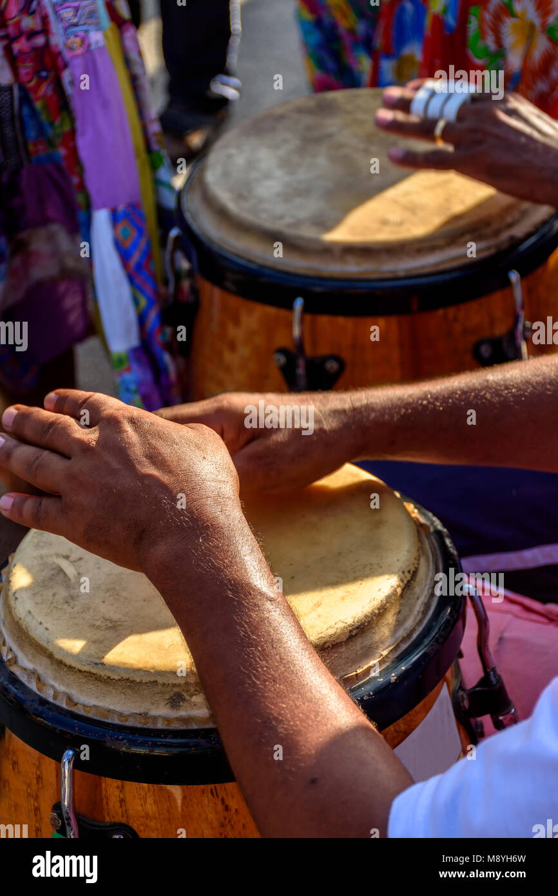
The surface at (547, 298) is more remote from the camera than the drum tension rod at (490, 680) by 32 cm.
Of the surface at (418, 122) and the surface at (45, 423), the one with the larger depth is the surface at (418, 122).
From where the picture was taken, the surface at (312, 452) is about 99 cm away.
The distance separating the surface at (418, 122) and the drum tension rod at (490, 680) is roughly 59 cm.
